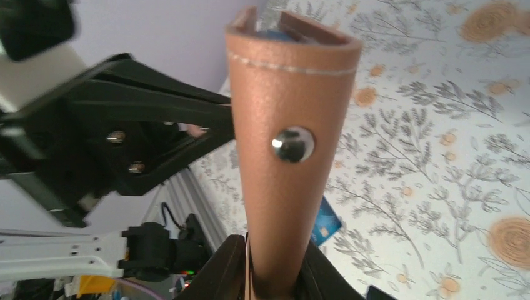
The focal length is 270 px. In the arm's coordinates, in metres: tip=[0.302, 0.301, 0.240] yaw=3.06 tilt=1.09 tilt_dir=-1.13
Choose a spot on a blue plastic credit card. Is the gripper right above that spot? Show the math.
Blue plastic credit card: at (328, 224)
Going straight down, the gripper lands at: (451, 264)
Error right in the picture: about -0.128 m
Error up in the picture: about 0.051 m
Picture right, in the arm's axes = (cos(yaw), sin(yaw)) = (cos(3.06), sin(3.06)) = (-0.997, 0.082)
Picture up, in the arm's axes = (-sin(yaw), cos(yaw)) = (-0.082, -0.997)
Move = error right * picture right + error up * picture up = -0.128 * (-0.997, 0.082) + 0.051 * (-0.082, -0.997) = (0.123, -0.061) m
Target = tip + move = (0.302, 0.301) + (0.123, -0.061) = (0.425, 0.240) m
Distance to move = sqrt(0.123^2 + (-0.061)^2) = 0.137 m
Lined up (within 0.02 m)? 0.137 >= 0.02, so no
